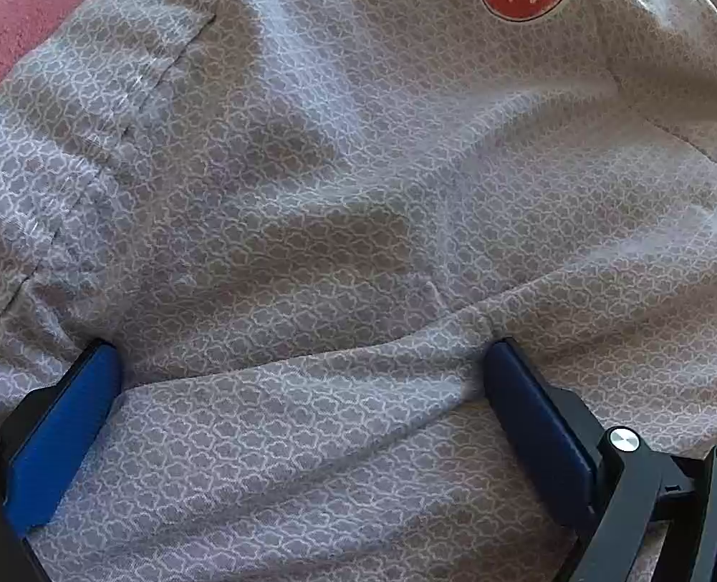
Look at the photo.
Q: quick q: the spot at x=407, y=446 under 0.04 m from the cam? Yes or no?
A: no
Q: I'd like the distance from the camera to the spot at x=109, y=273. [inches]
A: 3.2 in
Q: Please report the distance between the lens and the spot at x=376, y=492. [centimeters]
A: 8.3 cm
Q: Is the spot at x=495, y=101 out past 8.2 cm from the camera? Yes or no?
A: yes
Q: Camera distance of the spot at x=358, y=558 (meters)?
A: 0.080 m
